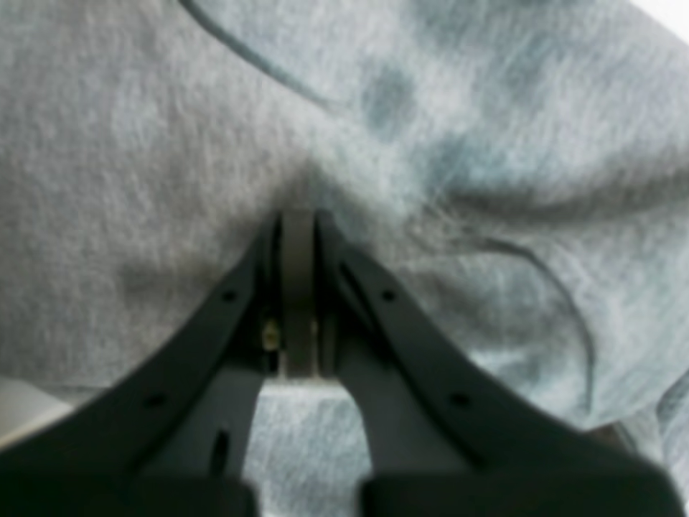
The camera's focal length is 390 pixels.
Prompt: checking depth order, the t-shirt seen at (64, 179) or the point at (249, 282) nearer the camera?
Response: The closer one is the point at (249, 282).

